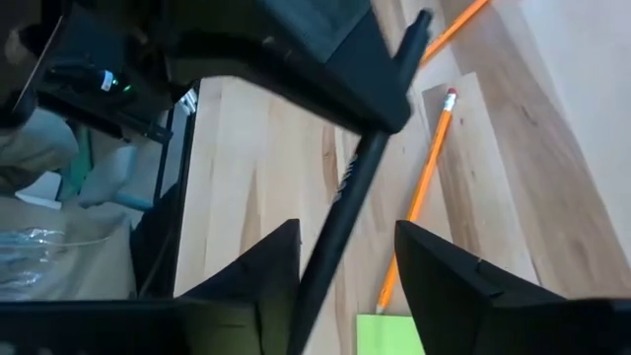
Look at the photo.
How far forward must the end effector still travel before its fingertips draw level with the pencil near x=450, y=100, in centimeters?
16.8 cm.
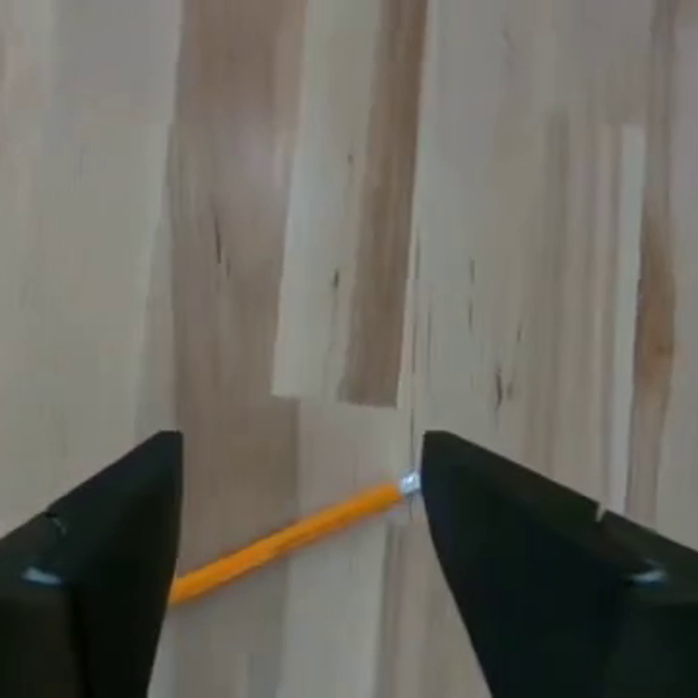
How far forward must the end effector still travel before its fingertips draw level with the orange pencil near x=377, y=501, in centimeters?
8.8 cm.
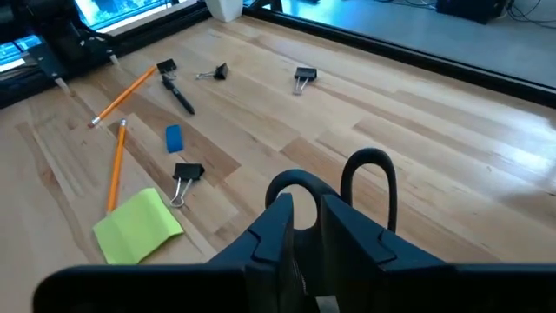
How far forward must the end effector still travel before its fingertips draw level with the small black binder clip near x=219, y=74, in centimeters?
41.5 cm.
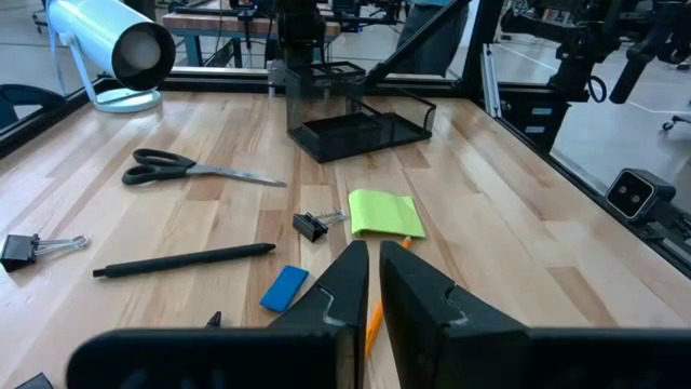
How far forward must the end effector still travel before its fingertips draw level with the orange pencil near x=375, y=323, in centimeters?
11.8 cm.
